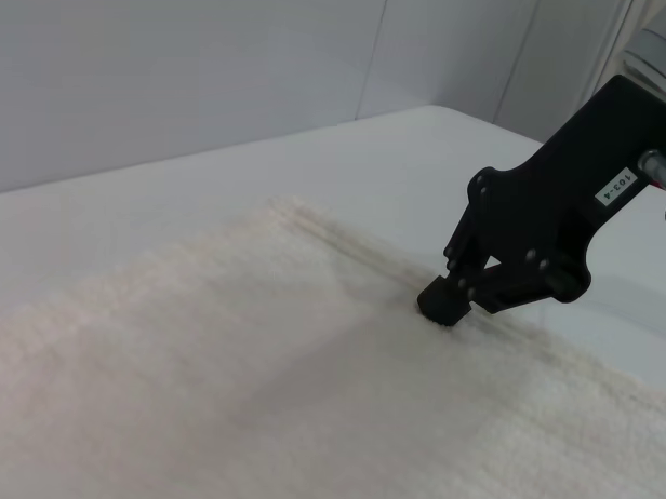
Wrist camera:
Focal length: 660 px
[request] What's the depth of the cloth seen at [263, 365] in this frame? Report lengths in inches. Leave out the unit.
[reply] 11.4
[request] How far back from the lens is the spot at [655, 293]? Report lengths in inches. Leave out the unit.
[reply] 18.0
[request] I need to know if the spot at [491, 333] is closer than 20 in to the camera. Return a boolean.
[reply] true
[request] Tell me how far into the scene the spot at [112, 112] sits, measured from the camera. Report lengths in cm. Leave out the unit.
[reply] 40.9
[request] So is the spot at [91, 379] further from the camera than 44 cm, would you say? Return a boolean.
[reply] false
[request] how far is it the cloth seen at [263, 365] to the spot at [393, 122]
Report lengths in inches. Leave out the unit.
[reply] 17.6
